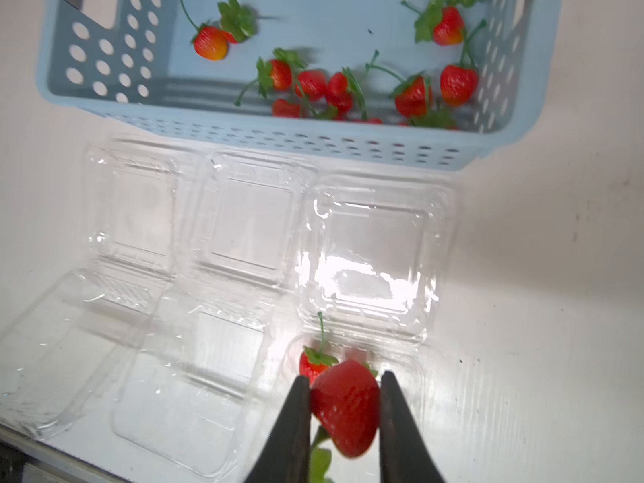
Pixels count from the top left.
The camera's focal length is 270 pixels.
### The red strawberry at (345, 405) — depth? Answer in cm. Number only.
8.4

### What is the direct line distance between the surface at (577, 127) and the red strawberry at (345, 405)? Answer in cm. Number only.
23.1

### what depth is the surface at (446, 351) at
Answer in cm. Number only.
19.6

### how about the surface at (260, 249), is it farther than 38 cm from the camera
(yes/no)
No

### does the surface at (21, 142) exceed 70 cm in distance from the camera
(yes/no)
No

### Compared with the surface at (577, 127), is the surface at (248, 49) farther from the camera? (yes/no)
Yes

